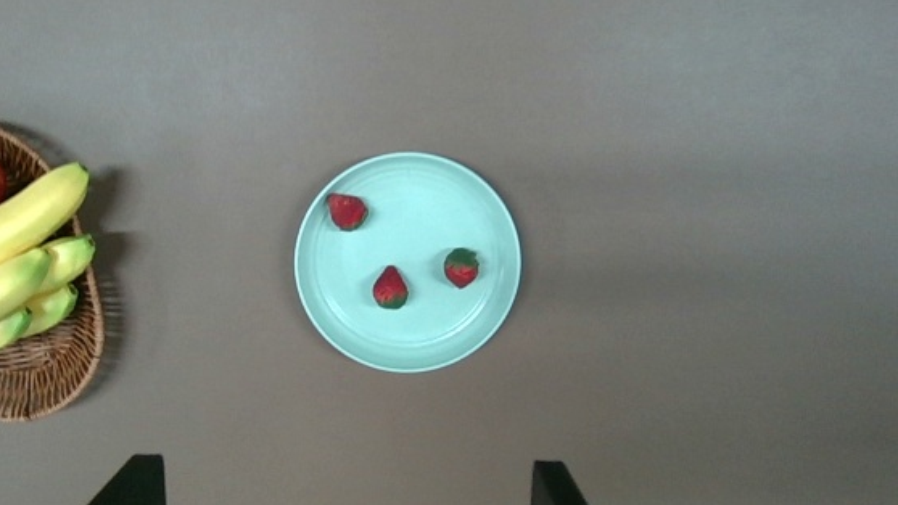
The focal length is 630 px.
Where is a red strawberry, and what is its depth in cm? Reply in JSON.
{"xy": [388, 290], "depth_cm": 54.9}
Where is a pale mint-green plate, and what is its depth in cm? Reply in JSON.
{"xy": [432, 206], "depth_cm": 56.0}
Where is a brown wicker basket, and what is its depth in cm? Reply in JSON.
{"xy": [41, 373], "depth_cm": 59.0}
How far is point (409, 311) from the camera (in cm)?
58.1
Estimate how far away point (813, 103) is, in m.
0.541
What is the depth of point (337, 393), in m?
0.607
